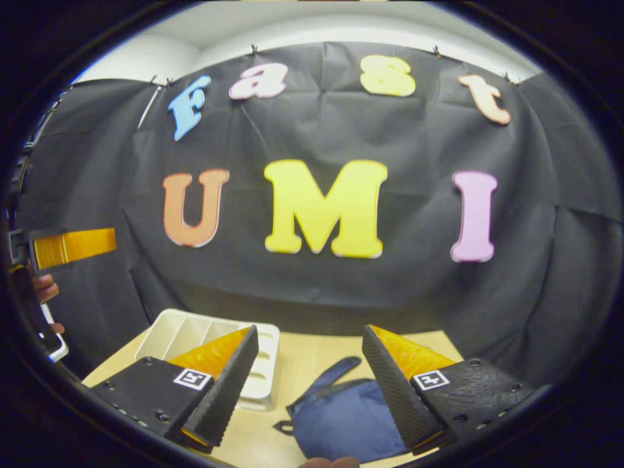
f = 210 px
Estimate the distance between the camera and point column 428, row 311. Measure in millimetres. The z-distance from the camera to point column 428, row 311 is 607 millimetres.
Compared with point column 229, row 216, is point column 411, row 188 farther from the camera? no
Which one is closer to the lens, point column 292, row 322 or point column 372, row 200, in this image? Of point column 292, row 322 and point column 372, row 200, the shallower in depth is point column 372, row 200.
What distance separates point column 286, row 192 from point column 327, row 172 (millimetres)? Taking depth into account, point column 286, row 192 and point column 327, row 172 are 135 millimetres apart.
How far from point column 411, row 188 is point column 372, row 200 (millimetres)? Point column 372, row 200 and point column 411, row 188 sit about 128 millimetres from each other.
How much distance lies between point column 292, row 322 and point column 428, row 311, point to point (millimetres)? The distance of point column 292, row 322 from point column 428, row 311 is about 475 millimetres.
